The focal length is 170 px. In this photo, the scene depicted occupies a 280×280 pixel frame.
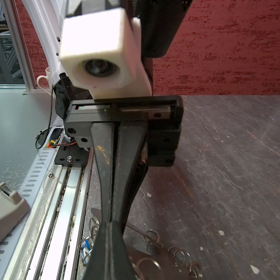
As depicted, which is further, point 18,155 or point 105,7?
point 18,155

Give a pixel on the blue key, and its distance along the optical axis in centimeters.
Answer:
(85, 247), 24.1 centimeters

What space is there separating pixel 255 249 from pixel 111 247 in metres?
0.286

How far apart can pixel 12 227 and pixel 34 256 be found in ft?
0.187

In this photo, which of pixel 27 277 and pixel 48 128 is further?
pixel 48 128

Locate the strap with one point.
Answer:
[168, 266]

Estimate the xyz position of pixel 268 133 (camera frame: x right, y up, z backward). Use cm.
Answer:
(32.2, 1.6, -51.5)

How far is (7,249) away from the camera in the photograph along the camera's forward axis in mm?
214

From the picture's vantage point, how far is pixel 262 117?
0.583 meters

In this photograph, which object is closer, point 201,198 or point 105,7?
point 105,7

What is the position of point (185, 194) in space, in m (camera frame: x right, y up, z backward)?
(0.078, -0.092, -0.335)

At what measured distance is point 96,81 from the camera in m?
0.099

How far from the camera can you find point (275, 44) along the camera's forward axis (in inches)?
26.50

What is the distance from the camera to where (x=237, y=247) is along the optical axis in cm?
27.9

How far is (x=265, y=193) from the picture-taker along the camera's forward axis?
14.24 inches

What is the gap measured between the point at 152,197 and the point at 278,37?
687mm

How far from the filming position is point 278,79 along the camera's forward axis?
0.752m

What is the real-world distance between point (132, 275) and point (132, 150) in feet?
0.246

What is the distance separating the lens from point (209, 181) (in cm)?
36.6
